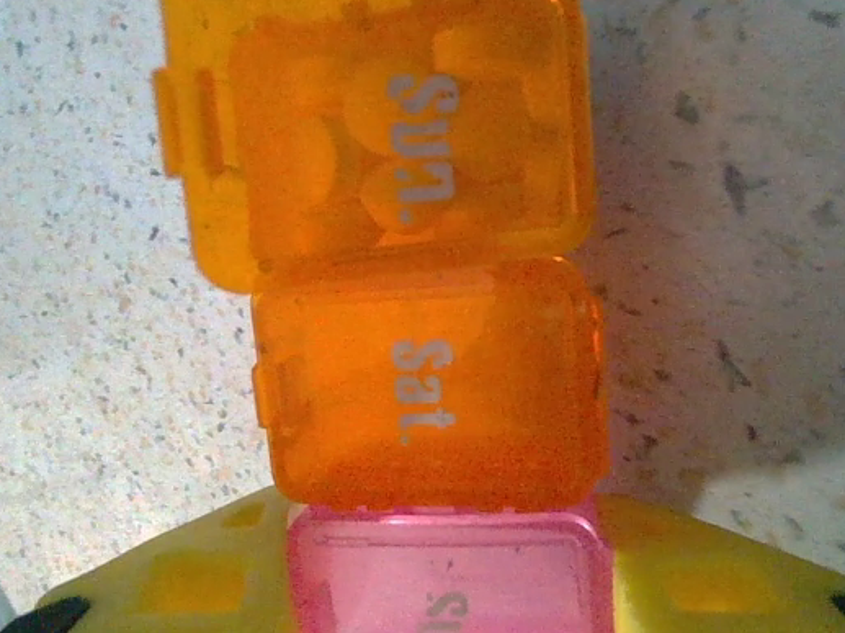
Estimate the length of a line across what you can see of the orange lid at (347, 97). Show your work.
Actual size ≈ 4.5 cm
Endpoints: (158, 107), (586, 85)
Size in the image = √((586 - 158)² + (107 - 85)²) = 429 px
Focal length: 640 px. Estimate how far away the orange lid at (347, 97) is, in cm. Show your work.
Distance = focal length × actual size / size in the image = 640 × 4.5 / 429 = 6.7 cm
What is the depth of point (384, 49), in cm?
6.7
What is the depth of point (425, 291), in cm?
6.9
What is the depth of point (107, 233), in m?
0.162
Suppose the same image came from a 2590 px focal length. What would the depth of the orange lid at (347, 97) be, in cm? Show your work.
Distance = focal length × actual size / size in the image = 2590 × 4.5 / 429 = 27.2 cm
